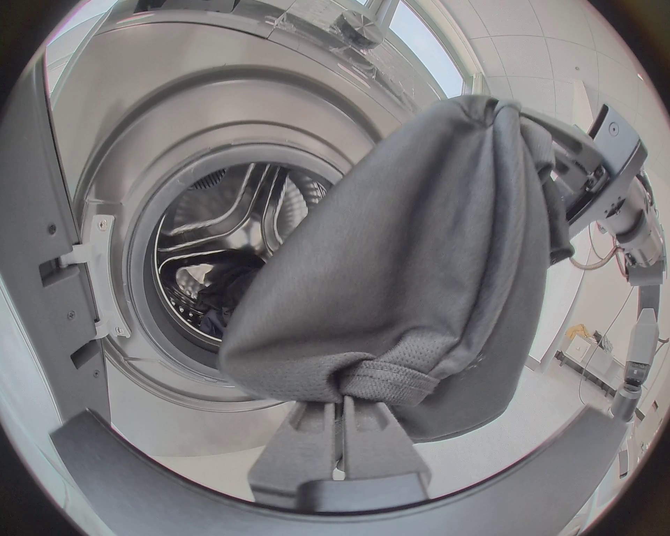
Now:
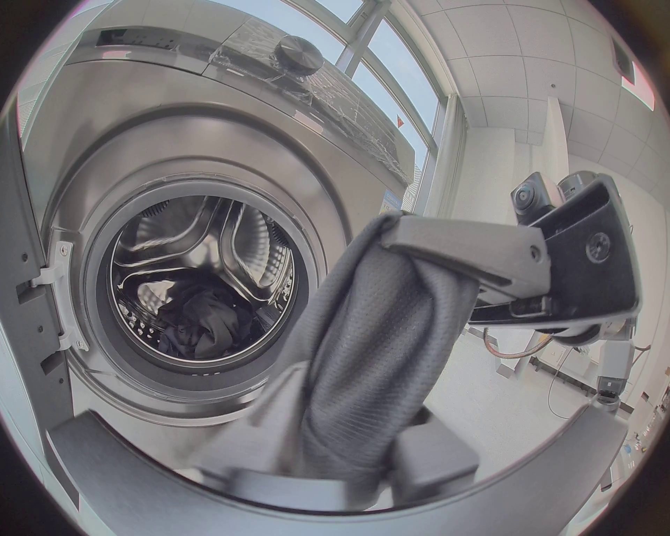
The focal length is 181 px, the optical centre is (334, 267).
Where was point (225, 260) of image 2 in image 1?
[267, 241]
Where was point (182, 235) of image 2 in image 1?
[222, 218]
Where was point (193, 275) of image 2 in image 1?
[235, 257]
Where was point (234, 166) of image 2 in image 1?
[299, 132]
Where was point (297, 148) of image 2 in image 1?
[360, 118]
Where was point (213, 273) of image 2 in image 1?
[254, 255]
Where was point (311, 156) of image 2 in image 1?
[373, 127]
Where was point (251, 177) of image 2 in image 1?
[316, 145]
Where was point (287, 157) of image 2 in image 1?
[351, 127]
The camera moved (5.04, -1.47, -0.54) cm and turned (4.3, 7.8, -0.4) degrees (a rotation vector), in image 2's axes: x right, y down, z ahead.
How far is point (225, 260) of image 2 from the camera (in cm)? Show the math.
In image 1: (267, 241)
Lens distortion: too large to triangulate
Depth ~ 42.5 cm
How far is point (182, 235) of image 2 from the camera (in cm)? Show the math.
In image 1: (222, 218)
Lens distortion: too large to triangulate
Depth ~ 34.1 cm
